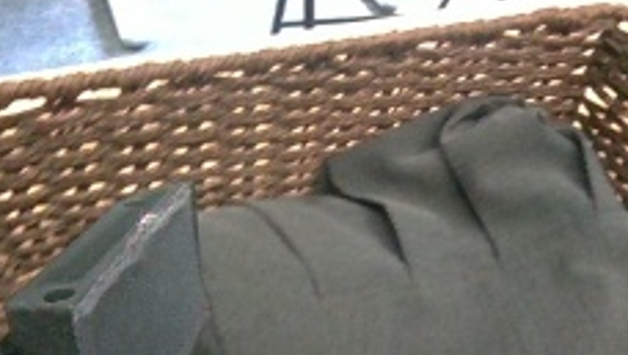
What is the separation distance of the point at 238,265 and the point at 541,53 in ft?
0.700

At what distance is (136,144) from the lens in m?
0.272

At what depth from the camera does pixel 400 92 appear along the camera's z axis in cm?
31.4

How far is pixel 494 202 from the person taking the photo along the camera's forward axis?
279 millimetres

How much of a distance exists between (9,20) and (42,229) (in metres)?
1.581

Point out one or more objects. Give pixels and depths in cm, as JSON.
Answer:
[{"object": "cloth", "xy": [472, 342], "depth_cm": 24.2}, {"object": "basket", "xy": [199, 105], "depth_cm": 27.1}]

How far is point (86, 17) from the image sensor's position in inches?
66.20

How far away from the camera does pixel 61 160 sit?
261 mm

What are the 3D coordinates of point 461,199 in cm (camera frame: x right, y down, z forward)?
(7.3, 1.1, 29.1)

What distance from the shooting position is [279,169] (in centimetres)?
31.9

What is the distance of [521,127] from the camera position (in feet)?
0.933

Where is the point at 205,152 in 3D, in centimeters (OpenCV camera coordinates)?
(-5.1, -1.1, 29.0)

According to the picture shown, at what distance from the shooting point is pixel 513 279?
0.261m

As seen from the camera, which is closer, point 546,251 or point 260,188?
point 546,251

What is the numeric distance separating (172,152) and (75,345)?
22.3cm

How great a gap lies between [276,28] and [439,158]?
122.0 centimetres

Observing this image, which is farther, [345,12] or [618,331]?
[345,12]

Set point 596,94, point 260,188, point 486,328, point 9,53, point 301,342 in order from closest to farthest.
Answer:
point 301,342, point 486,328, point 260,188, point 596,94, point 9,53
